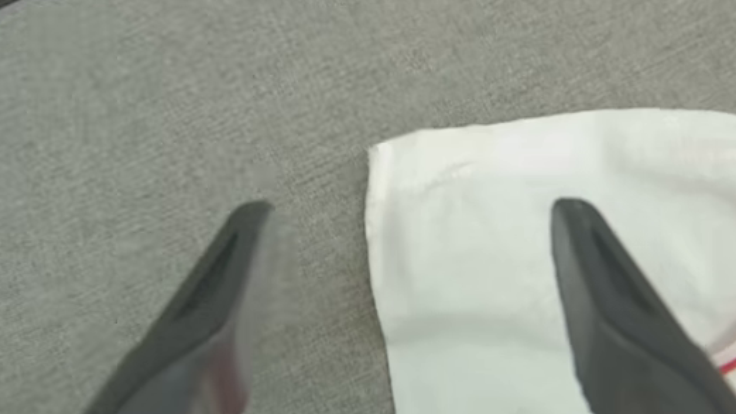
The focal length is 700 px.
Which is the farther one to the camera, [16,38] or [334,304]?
[16,38]

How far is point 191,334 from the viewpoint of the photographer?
0.082 meters

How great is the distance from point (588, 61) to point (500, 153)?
4.6 cm

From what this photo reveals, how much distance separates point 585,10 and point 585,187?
0.210ft

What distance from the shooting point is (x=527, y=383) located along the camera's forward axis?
0.203 m

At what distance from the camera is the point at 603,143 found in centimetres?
21.3

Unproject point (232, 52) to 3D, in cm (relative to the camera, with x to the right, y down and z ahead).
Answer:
(-4.6, -5.3, 23.6)

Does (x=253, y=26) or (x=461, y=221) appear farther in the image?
(x=253, y=26)

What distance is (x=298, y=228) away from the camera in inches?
8.62

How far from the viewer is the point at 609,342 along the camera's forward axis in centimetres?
8.0

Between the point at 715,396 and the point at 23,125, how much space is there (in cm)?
23.1

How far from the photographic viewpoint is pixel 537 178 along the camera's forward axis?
212 millimetres

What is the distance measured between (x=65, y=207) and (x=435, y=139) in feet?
0.401

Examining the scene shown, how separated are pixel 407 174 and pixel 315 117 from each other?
37mm

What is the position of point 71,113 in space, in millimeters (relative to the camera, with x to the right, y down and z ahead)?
(-101, -32, 236)

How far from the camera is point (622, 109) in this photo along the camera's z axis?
0.712 ft

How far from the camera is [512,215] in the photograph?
20.8cm

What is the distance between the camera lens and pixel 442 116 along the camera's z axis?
223 millimetres

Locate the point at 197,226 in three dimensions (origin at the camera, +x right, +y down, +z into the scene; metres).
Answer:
(-0.054, 0.006, 0.221)

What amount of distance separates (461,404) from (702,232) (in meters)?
0.089
